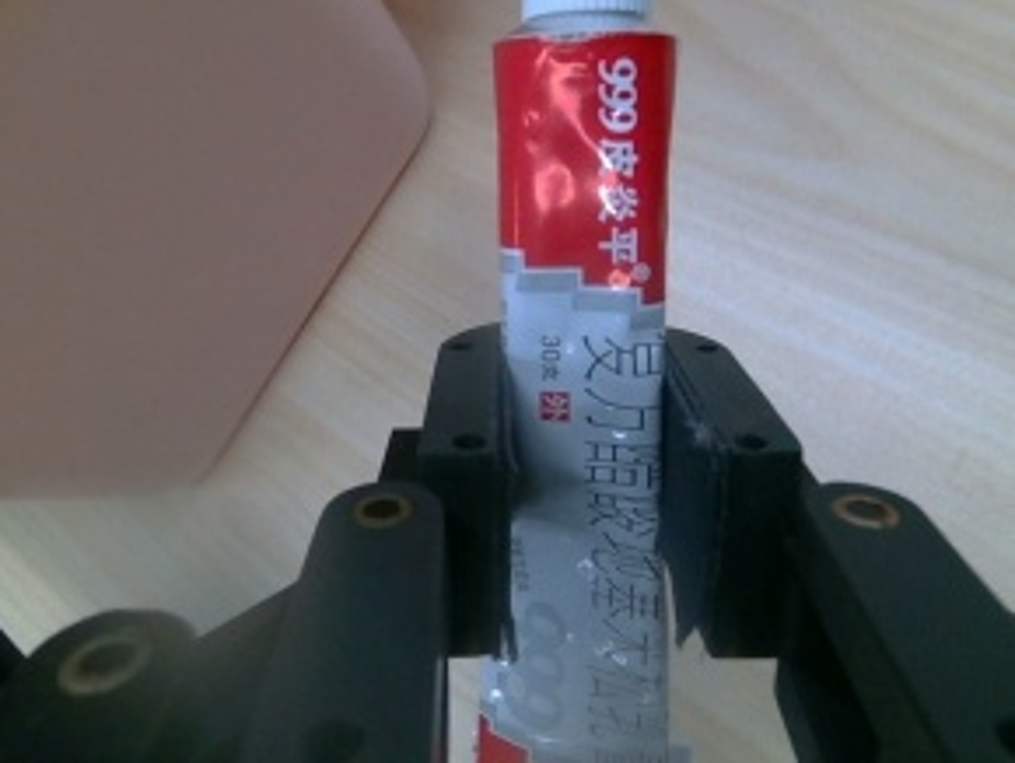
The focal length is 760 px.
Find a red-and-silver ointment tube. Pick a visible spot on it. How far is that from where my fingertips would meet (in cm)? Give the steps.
Where the fingertips would meet: at (569, 386), depth ~ 11.2 cm
Red-and-silver ointment tube: at (586, 64), depth ~ 8.4 cm
Forward = object depth - fingertip depth = 8.4 - 11.2 = -2.8 cm
Right of the fingertips ~ 0.0 cm
Down from the fingertips ~ -3.7 cm
Distance = sqrt(forward**2 + right**2 + down**2) = sqrt((-2.8)**2 + 0.0**2 + (-3.7)**2) = 4.6 cm
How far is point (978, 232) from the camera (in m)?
0.175
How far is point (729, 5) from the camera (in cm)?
20.3
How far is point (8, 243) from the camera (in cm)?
12.9
